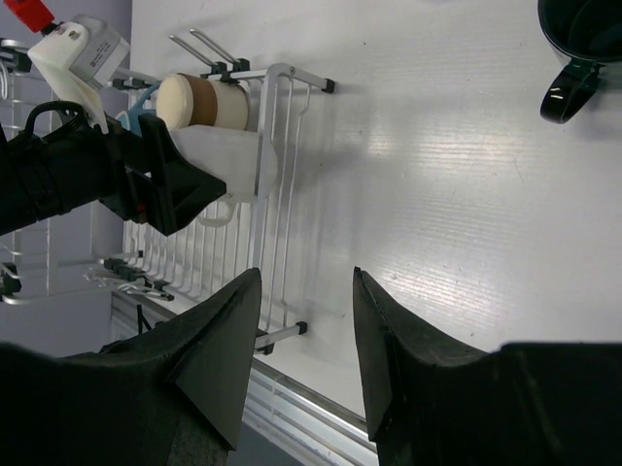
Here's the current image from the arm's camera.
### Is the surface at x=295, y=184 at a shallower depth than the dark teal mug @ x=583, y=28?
No.

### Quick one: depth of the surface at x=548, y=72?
About 30.5 centimetres.

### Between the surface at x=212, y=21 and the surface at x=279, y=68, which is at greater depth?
The surface at x=212, y=21.

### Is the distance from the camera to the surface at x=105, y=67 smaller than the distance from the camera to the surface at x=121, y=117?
Yes.

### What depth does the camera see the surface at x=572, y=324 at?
About 30.3 centimetres.

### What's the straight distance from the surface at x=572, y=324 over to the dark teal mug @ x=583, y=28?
About 23.1 centimetres.

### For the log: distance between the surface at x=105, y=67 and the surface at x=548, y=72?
About 33.6 centimetres.

